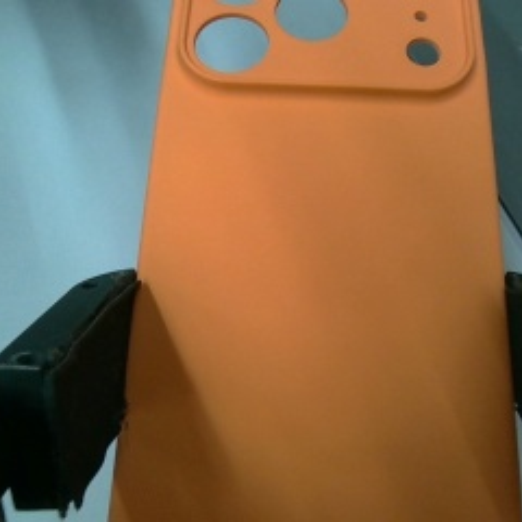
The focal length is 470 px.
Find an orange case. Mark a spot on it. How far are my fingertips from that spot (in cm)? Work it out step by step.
Where the fingertips would meet: at (306, 288), depth ~ 11.2 cm
Orange case: at (318, 394), depth ~ 7.8 cm
Forward = object depth - fingertip depth = 7.8 - 11.2 = -3.4 cm
Right of the fingertips ~ -0.1 cm
Down from the fingertips ~ 1.6 cm
Total distance = sqrt(forward**2 + right**2 + down**2) = sqrt((-3.4)**2 + (-0.1)**2 + 1.6**2) = 3.8 cm
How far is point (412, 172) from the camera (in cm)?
8.7
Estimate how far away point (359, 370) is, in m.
0.08
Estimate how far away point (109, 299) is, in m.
0.08
